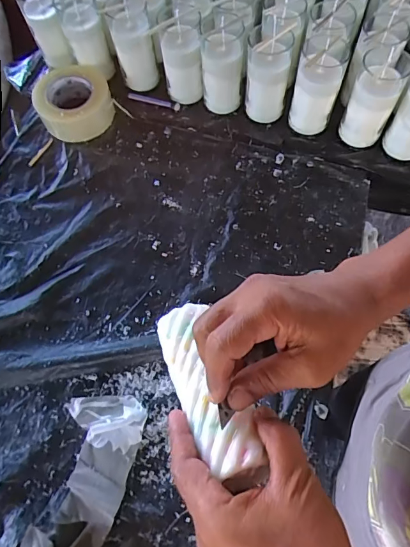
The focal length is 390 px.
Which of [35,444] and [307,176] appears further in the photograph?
[307,176]

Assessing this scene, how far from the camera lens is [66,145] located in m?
0.669

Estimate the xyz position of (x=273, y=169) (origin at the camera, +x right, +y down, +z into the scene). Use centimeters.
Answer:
(11.0, -16.8, 63.0)

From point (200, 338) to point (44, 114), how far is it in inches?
21.66

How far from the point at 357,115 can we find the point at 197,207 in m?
0.276

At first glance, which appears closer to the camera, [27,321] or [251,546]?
[251,546]

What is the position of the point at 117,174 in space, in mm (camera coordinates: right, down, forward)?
(-142, -160, 638)

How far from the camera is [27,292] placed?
0.574m

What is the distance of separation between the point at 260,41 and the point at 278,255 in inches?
12.72

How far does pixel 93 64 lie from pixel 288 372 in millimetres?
659

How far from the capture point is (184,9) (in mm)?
598

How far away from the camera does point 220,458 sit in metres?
0.251

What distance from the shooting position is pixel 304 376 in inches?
9.66

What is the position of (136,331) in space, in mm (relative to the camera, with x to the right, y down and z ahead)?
(-96, 82, 549)

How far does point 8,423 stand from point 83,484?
131mm

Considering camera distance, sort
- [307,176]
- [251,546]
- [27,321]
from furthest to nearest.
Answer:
[307,176] → [27,321] → [251,546]

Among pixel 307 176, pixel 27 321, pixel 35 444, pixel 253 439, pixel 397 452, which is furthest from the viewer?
pixel 307 176

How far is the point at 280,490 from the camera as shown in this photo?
229mm

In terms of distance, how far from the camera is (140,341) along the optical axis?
53.9 centimetres

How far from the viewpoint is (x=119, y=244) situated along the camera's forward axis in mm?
602

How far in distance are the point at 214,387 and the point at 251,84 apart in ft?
1.680

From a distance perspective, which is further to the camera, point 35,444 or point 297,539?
point 35,444

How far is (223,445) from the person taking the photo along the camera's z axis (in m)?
0.254
